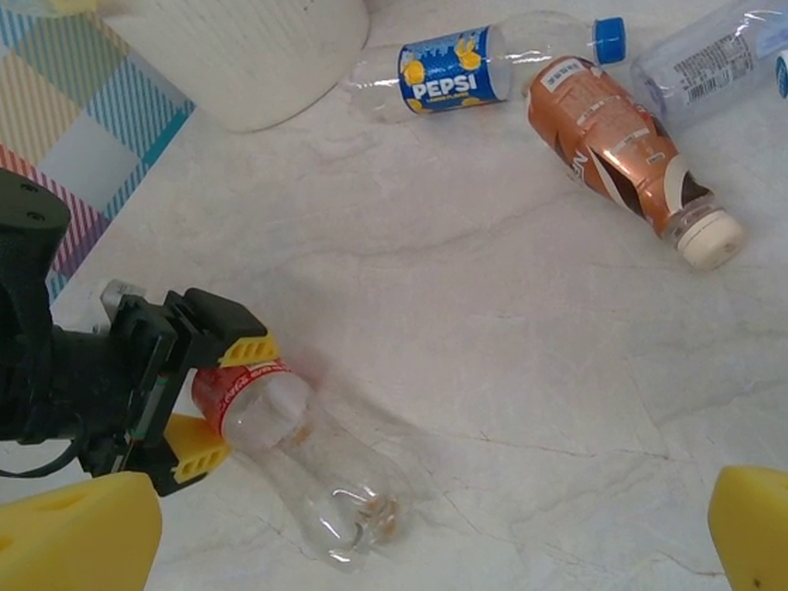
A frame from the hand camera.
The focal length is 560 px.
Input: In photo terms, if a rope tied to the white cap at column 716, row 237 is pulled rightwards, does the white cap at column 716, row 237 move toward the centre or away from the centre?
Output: Away from the centre
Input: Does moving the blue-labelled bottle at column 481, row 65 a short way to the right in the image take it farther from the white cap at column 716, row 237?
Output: No
